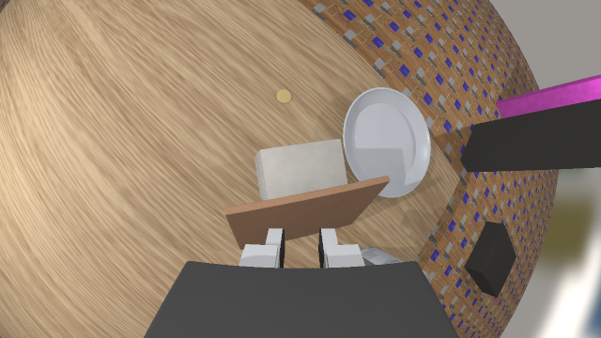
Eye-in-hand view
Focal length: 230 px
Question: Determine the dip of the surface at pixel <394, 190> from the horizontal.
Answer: 39°

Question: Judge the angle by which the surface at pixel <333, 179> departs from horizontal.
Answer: 0°

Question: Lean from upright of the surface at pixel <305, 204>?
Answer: 33°

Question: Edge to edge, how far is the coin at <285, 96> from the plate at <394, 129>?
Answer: 8 cm

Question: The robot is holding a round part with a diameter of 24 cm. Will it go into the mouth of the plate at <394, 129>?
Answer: no

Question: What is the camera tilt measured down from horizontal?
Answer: 75°

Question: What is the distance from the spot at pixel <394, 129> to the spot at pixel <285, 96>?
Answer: 18 cm

